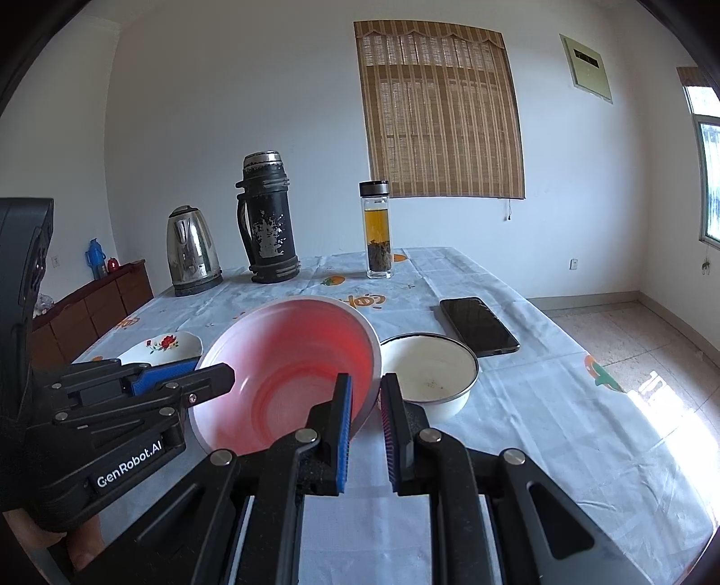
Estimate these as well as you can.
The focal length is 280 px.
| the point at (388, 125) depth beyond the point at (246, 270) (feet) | 2.4 |
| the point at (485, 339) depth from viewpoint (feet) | 1.1 |
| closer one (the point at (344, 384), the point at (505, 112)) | point at (344, 384) |
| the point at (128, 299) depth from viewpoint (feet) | 5.4 |
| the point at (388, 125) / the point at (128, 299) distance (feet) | 7.8 |
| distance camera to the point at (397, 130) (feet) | 5.0 |
